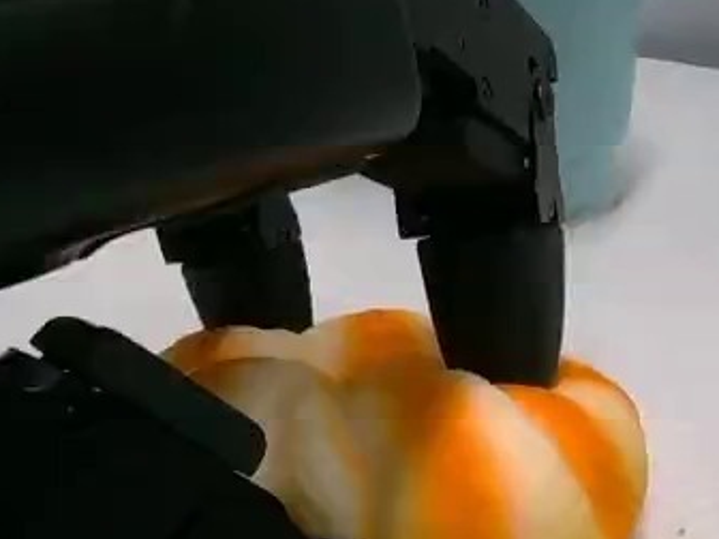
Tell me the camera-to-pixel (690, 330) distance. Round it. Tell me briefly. 0.19 metres.
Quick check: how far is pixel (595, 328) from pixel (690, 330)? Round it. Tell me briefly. 0.02 metres or so.
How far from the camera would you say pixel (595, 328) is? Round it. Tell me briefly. Close to 0.19 metres.
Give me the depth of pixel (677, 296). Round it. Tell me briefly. Close to 0.20 metres.
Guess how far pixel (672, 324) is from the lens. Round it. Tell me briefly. 0.19 metres or so.
